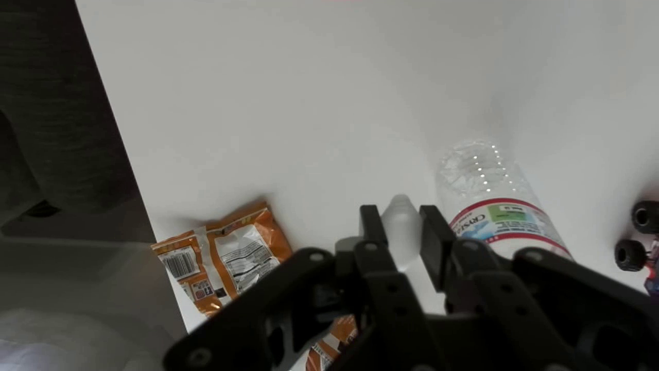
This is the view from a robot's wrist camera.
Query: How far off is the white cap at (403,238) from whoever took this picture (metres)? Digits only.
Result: 0.165
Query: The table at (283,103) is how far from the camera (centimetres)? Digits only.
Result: 32.1
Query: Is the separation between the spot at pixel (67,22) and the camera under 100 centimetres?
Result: Yes
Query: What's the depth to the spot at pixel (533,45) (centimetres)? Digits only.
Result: 27.0
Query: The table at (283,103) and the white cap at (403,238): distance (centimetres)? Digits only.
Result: 19.6
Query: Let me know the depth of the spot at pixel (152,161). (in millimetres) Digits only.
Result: 373
